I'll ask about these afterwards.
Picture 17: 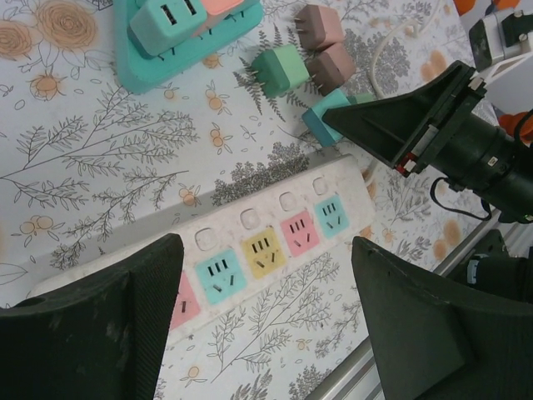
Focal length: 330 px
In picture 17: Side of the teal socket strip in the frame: left.
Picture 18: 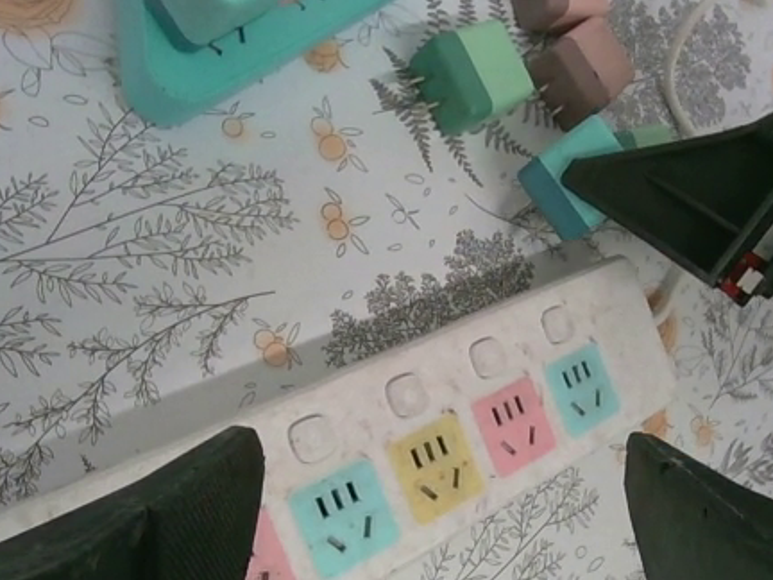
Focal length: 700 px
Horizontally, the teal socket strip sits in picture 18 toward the left.
